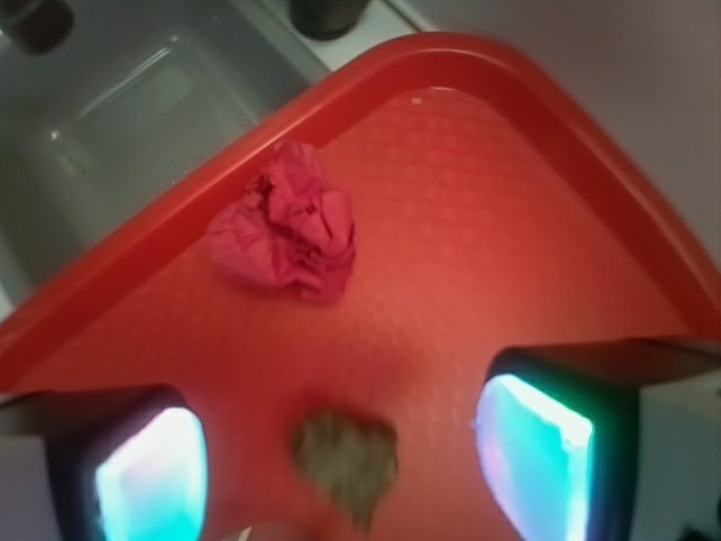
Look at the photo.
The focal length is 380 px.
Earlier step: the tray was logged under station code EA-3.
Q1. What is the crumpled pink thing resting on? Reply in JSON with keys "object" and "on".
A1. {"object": "crumpled pink thing", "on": "red tray"}

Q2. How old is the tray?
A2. Can't tell from the photo

Q3. Guess how far the rock located at <348, 459> is from the lens. Round it.
A3. 0.11 m

Q4. Can you measure the rock located at <348, 459> to the surface at <105, 356>? Round it.
A4. 0.10 m

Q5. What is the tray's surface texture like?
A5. Bumpy, with a woven-like pattern

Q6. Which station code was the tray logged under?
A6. EA-3

